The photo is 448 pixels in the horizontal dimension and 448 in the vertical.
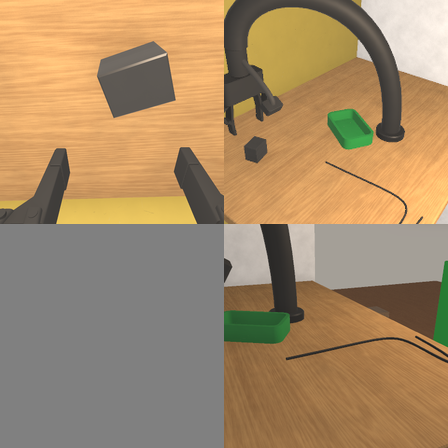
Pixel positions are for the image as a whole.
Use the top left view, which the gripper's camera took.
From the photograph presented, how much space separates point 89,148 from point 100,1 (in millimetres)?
160

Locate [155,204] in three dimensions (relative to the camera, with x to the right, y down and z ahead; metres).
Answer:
(0.065, 0.140, 0.265)

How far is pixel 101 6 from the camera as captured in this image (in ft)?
0.477

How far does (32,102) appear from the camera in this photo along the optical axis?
19.2cm

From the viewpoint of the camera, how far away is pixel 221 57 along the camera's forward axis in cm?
16.6

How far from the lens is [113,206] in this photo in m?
0.267

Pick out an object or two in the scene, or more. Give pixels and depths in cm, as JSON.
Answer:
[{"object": "block", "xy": [136, 79], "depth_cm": 12.6}]

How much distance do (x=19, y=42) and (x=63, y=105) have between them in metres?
0.072

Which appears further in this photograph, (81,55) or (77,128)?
(77,128)

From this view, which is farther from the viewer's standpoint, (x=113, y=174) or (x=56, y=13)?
(x=113, y=174)

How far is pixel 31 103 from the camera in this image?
7.55 inches

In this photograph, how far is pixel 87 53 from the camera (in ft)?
0.540

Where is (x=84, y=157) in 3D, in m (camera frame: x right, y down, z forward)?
(-0.037, 0.060, 0.233)

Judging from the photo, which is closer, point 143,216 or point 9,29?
point 9,29

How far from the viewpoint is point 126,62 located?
129mm

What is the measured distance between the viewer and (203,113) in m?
0.197

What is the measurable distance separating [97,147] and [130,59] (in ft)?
0.422

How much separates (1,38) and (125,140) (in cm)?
16.5
